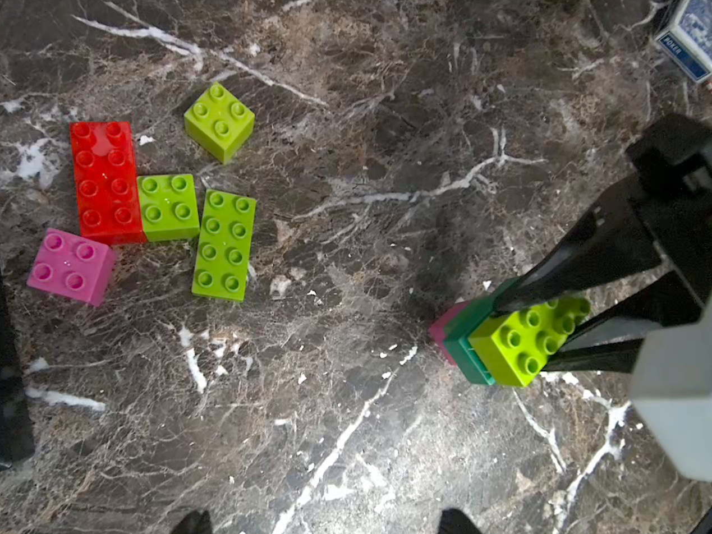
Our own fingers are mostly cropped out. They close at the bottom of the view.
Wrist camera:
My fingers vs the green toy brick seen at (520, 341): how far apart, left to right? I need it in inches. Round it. right 4
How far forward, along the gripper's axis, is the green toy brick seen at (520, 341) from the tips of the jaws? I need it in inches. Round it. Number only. 4
